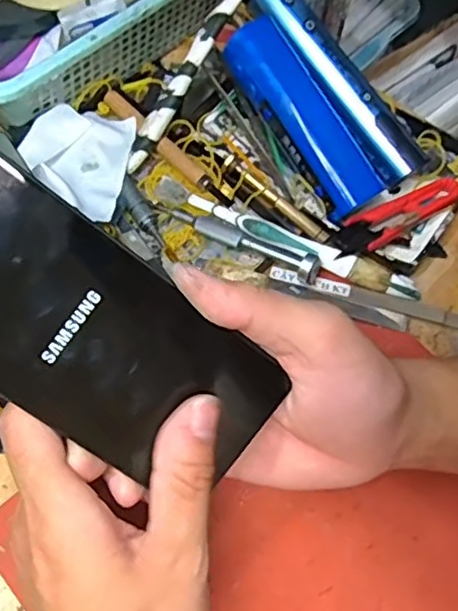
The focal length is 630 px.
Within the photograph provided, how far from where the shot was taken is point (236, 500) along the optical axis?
327 millimetres

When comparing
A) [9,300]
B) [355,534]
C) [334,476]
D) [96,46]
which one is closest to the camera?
[9,300]

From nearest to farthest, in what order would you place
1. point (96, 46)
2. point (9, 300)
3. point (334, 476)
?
point (9, 300), point (334, 476), point (96, 46)

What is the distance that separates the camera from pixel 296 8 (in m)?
0.402

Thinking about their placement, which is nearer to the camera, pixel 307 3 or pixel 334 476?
pixel 334 476

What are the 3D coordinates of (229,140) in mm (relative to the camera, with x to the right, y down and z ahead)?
(-1, -114, 436)

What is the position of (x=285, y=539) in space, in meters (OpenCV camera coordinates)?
(0.028, 0.119, 0.321)

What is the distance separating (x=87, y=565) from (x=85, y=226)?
0.404 feet

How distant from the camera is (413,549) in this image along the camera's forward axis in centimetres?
32.3

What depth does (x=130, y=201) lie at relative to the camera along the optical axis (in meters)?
0.398

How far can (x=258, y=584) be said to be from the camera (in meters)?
0.311

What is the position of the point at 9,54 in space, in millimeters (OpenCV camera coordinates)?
(-147, -168, 414)

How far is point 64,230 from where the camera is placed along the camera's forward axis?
22.9cm

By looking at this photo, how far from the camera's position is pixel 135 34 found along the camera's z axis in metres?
0.418

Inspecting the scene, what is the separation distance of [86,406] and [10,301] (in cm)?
5.0

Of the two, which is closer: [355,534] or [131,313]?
[131,313]

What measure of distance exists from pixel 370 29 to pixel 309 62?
0.258 meters

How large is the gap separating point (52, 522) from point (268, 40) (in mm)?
305

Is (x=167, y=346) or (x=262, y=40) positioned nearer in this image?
(x=167, y=346)

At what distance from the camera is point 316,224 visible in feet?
1.307

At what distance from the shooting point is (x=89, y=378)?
24.1cm

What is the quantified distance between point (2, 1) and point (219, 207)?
194 mm

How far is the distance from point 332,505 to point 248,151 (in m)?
0.236
